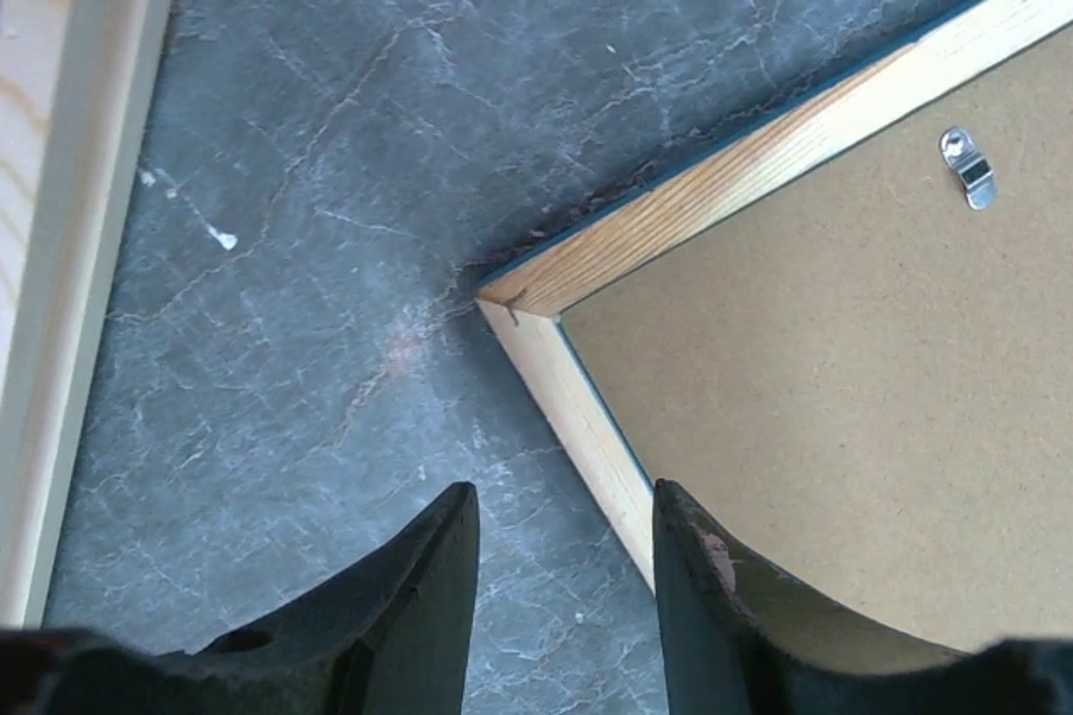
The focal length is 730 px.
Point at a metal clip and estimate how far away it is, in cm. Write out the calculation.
Pixel: (962, 152)
Endpoints: (950, 130), (989, 203)
Apparent size = √((989 − 950)² + (203 − 130)²) = 83 px
Actual size ≈ 2.2 cm
Distance from the camera = focal length × actual size ÷ apparent size = 730 × 2.2 ÷ 83 = 19.3 cm
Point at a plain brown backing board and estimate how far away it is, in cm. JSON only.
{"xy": [952, 392], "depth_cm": 21.2}
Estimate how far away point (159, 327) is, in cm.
20.5
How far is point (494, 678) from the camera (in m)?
0.25
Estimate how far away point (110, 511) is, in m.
0.22
